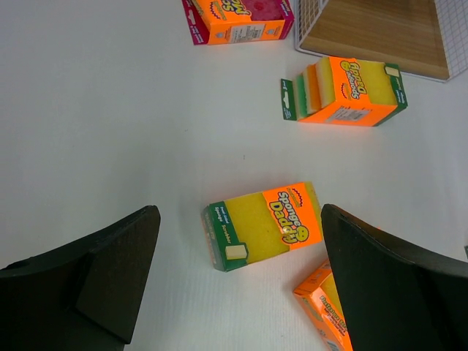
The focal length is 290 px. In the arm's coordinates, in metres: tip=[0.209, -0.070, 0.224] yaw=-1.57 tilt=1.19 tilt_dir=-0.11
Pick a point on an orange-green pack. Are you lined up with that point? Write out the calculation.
Orange-green pack: pixel (251, 228)
Where the gripper would land, going straight down: (198, 242)
Gap right in the picture: about 0.047 m
Gap up in the picture: about 0.011 m
Picture right, in the arm's axes = (cos(yaw), sin(yaw)) = (cos(-1.57), sin(-1.57)) = (0.001, -1.000)
Picture up, in the arm's axes = (-sin(yaw), cos(yaw)) = (1.000, 0.001)
Move = gap right * picture right + gap up * picture up = 0.047 * (0.001, -1.000) + 0.011 * (1.000, 0.001) = (0.011, -0.047) m
New position = tip + move = (0.209, -0.070) + (0.011, -0.047) = (0.220, -0.117) m
Distance to move = sqrt(0.011^2 + (-0.047)^2) = 0.048 m
Lined up (within 0.02 m)? 0.048 >= 0.02, so no
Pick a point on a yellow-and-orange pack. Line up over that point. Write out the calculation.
Yellow-and-orange pack: pixel (216, 21)
Where the gripper would land, going straight down: (198, 242)
Gap right in the picture: about 0.007 m
Gap up in the picture: about 0.293 m
Picture right, in the arm's axes = (cos(yaw), sin(yaw)) = (cos(-1.57), sin(-1.57)) = (0.001, -1.000)
Picture up, in the arm's axes = (-sin(yaw), cos(yaw)) = (1.000, 0.001)
Move = gap right * picture right + gap up * picture up = 0.007 * (0.001, -1.000) + 0.293 * (1.000, 0.001) = (0.293, -0.007) m
New position = tip + move = (0.209, -0.070) + (0.293, -0.007) = (0.502, -0.077) m
Distance to move = sqrt(0.293^2 + (-0.007)^2) = 0.293 m
Lined up before moving (within 0.02 m)? 0.293 >= 0.02, so no
